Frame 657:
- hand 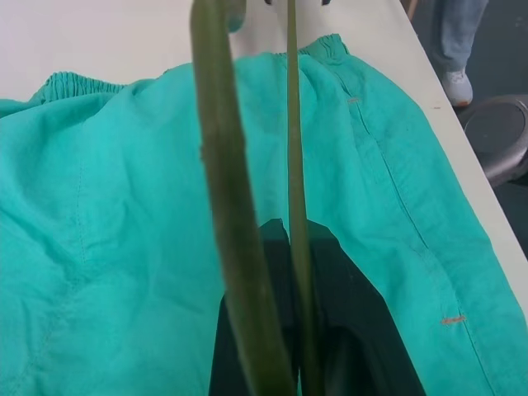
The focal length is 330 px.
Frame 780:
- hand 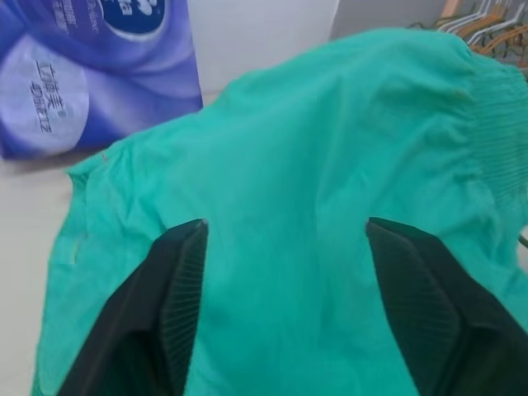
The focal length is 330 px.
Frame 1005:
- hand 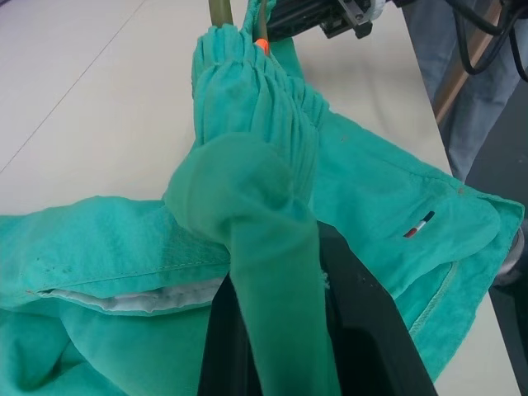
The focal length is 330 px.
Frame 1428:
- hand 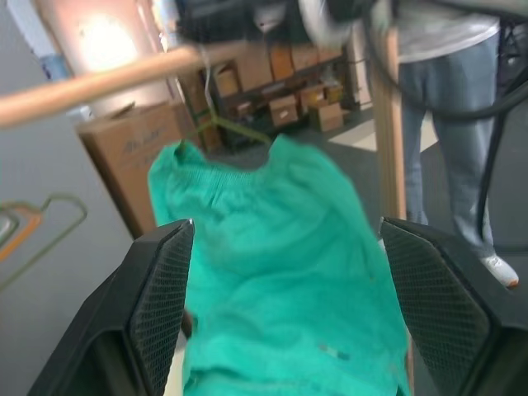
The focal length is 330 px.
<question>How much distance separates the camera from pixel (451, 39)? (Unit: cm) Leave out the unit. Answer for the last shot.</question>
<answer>86.5</answer>
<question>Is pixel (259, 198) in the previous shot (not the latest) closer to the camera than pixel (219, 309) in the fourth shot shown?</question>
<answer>yes</answer>
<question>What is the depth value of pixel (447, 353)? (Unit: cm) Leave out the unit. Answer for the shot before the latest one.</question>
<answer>17.5</answer>
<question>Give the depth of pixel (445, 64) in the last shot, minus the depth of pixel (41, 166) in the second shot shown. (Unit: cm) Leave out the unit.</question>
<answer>51.8</answer>
